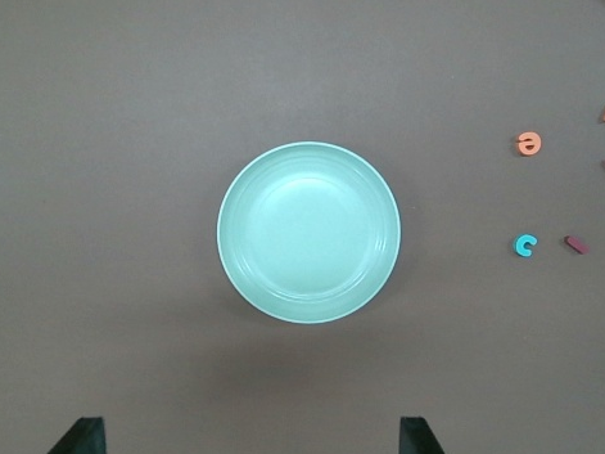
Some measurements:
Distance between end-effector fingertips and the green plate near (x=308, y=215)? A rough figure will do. 402 millimetres.
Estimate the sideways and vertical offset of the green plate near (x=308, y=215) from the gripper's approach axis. Right by 36 millimetres; up by 55 millimetres.
